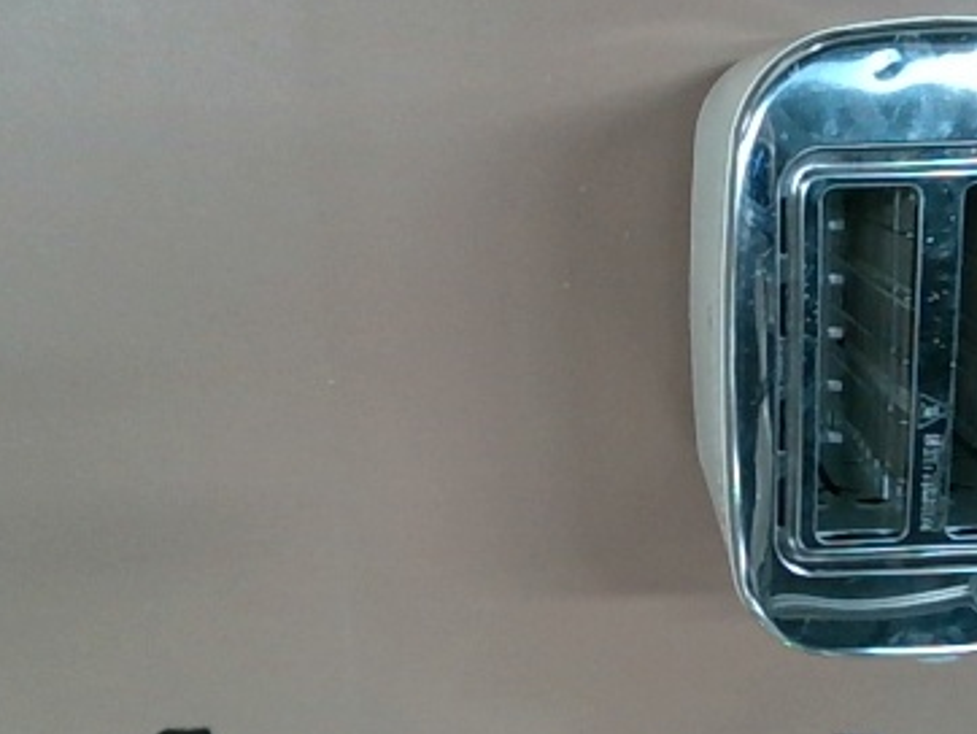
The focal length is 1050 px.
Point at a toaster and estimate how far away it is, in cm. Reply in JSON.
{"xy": [932, 335], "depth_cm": 39.5}
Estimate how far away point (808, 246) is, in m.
0.384
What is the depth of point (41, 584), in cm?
60.9
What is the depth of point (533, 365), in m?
0.578
